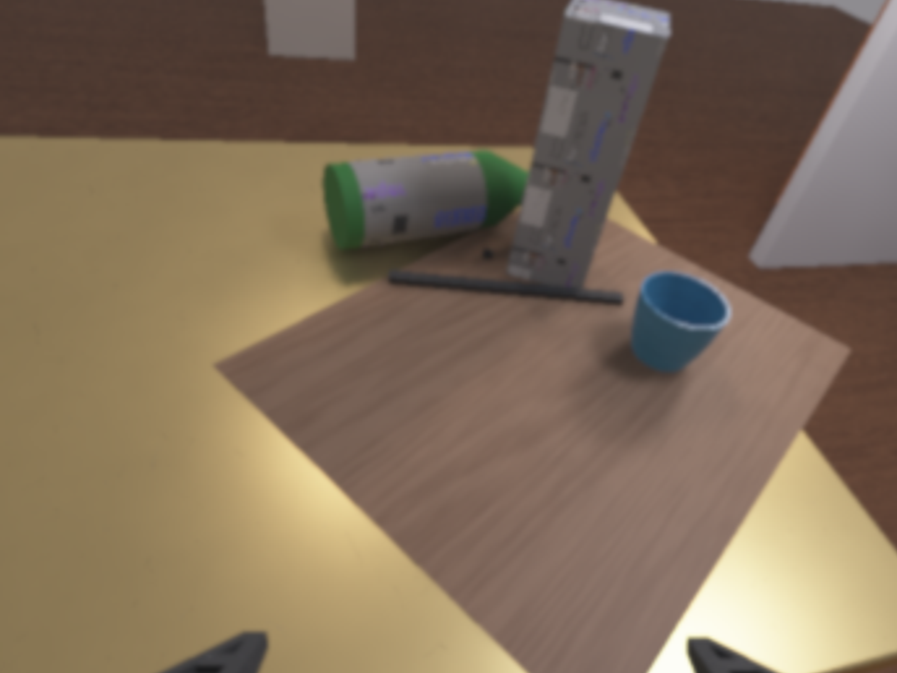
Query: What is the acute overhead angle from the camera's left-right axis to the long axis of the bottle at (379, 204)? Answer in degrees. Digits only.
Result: 24
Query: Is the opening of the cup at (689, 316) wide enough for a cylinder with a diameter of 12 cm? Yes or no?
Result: No
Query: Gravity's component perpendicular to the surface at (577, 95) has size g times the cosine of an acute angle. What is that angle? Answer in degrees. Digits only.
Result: 90
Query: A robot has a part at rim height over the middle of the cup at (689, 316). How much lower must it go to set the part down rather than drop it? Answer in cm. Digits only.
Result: 5
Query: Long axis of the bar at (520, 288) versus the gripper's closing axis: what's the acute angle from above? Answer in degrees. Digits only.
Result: 2
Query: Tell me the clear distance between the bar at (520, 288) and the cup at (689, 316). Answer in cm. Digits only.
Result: 3
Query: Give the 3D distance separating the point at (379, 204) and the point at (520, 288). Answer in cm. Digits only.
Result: 13
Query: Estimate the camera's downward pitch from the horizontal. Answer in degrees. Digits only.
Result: 43
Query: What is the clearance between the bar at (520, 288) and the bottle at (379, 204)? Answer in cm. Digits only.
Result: 3
